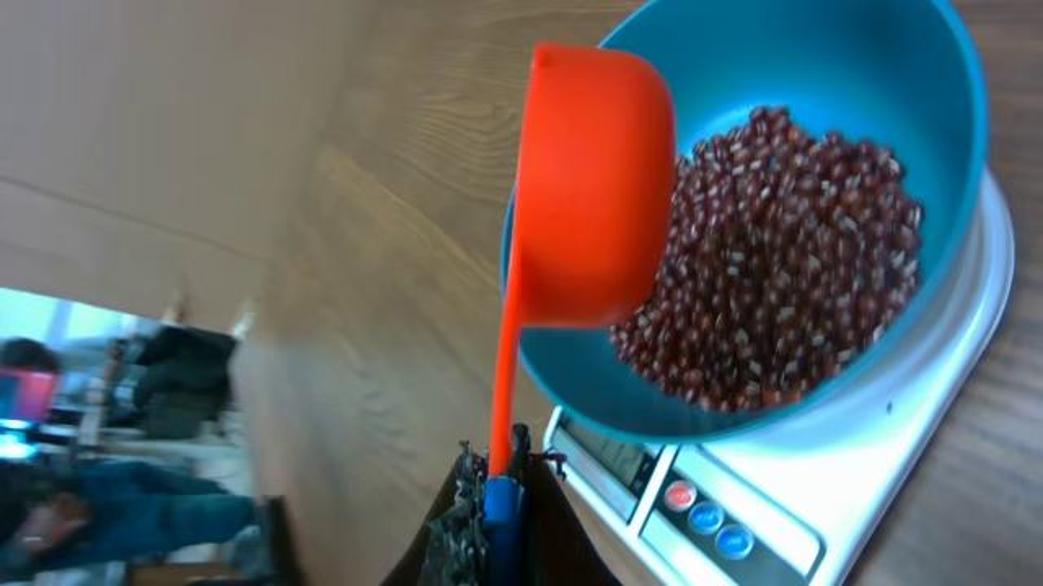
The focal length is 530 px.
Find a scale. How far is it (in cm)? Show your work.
Position in the image: (747, 510)
Edge pixels: (621, 537), (991, 335)
Apparent size = sqrt((991 - 621)^2 + (537 - 335)^2) = 422 px
Physical size ≈ 16.9 cm
Distance from the camera = focal length * physical size / apparent size = 530 * 16.9 / 422 = 21.2 cm
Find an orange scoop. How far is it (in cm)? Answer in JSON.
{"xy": [595, 157], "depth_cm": 9.1}
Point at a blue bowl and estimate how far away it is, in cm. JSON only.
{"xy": [867, 64], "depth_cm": 17.8}
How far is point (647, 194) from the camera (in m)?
0.09
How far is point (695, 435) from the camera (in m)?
0.16
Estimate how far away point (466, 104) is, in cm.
52.0
